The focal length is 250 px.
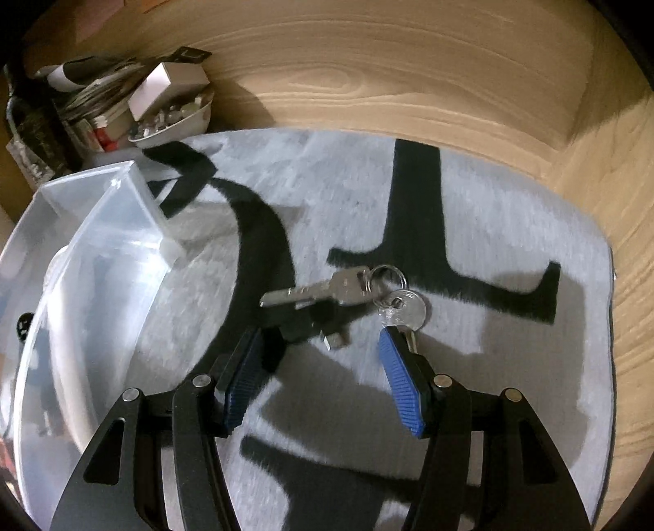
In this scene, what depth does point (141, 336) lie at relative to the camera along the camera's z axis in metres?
0.12

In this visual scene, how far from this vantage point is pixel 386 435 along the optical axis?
0.313 ft

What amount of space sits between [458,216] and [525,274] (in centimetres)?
6.6

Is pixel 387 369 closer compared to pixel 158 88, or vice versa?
pixel 387 369

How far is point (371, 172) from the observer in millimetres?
183

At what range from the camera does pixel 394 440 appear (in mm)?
94

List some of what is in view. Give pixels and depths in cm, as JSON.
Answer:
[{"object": "keys", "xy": [348, 292], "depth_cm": 13.1}, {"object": "gray mat", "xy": [511, 229], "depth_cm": 15.0}]

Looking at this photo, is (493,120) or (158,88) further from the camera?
(493,120)

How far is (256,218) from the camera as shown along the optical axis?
0.17 meters

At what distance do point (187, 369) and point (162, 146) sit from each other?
0.23 meters

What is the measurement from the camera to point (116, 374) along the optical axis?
4.24 inches

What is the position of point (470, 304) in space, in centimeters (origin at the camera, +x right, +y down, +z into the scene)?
(8.7, 1.9, 12.7)

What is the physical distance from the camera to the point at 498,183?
165 millimetres

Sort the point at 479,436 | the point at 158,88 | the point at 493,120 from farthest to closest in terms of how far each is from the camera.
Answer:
the point at 493,120
the point at 158,88
the point at 479,436

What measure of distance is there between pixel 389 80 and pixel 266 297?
0.784ft

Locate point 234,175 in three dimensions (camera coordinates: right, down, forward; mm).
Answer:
(-71, -80, 191)

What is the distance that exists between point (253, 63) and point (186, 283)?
246mm

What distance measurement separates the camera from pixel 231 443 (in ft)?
0.31
